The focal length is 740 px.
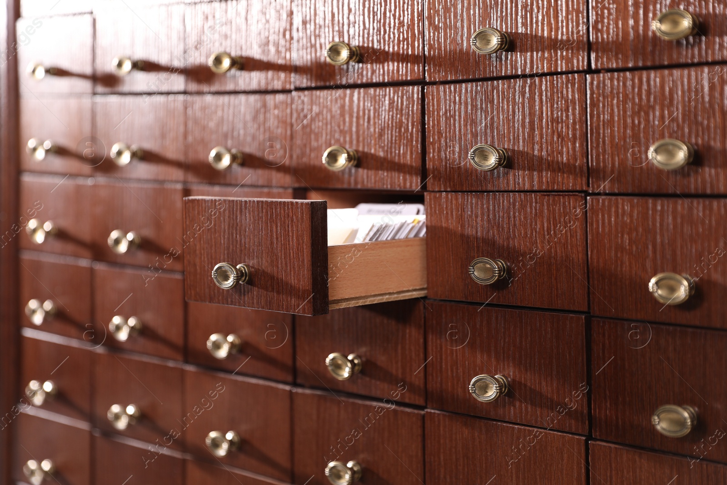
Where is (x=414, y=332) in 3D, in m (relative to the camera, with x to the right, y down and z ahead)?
(0.08, 0.15, 1.23)

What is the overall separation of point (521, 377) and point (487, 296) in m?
0.13

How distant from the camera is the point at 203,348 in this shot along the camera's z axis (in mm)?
1456

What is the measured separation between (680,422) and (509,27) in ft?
2.00

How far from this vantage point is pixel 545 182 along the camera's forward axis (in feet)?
3.59

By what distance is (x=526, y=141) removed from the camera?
43.6 inches

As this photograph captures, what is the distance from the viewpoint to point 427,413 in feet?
4.02

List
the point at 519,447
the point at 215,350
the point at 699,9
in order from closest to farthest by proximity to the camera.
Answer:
1. the point at 699,9
2. the point at 519,447
3. the point at 215,350

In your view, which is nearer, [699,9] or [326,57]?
[699,9]

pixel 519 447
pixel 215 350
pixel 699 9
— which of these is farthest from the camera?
pixel 215 350

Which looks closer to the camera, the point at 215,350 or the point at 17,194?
the point at 215,350

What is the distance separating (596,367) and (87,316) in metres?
1.08

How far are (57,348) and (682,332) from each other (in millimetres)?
1306

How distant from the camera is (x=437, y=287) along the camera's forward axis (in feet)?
3.94

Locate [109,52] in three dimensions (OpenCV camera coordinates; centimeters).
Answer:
(-52, -39, 153)

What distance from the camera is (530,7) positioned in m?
1.09

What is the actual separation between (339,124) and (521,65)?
326 millimetres

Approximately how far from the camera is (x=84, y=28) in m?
1.56

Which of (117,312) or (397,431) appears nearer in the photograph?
(397,431)

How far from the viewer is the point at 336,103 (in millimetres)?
1267

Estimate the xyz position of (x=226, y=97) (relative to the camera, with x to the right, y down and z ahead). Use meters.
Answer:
(-0.25, -0.27, 1.38)

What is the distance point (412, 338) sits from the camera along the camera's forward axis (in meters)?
1.23

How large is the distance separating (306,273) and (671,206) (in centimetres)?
50
